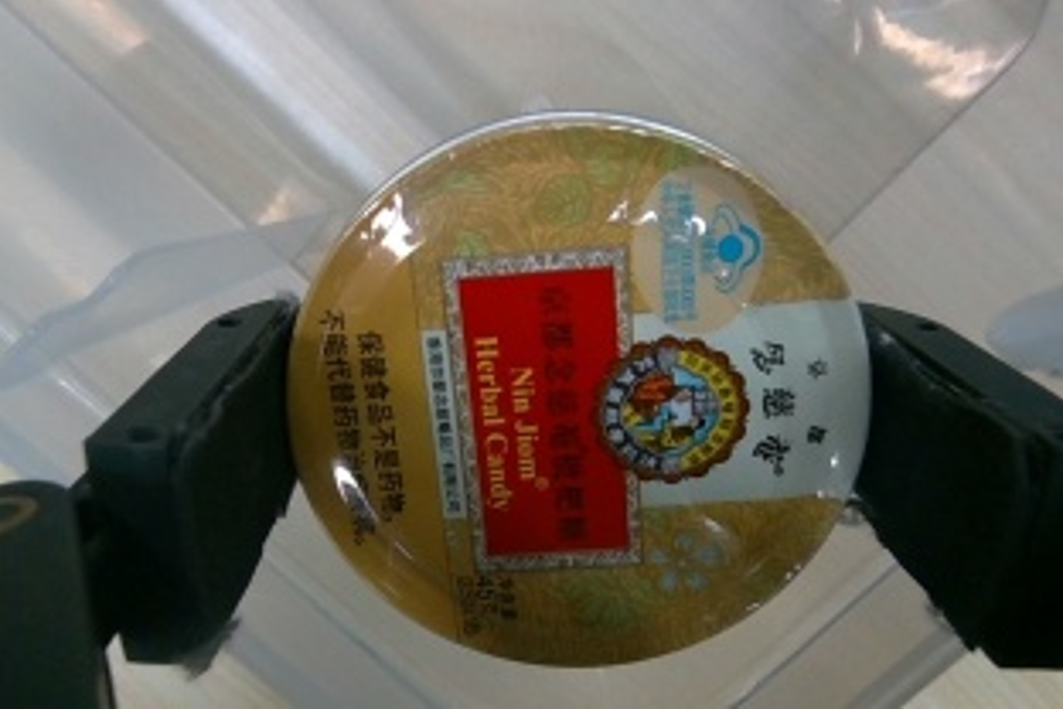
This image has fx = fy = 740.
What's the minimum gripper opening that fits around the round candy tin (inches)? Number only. 2.3
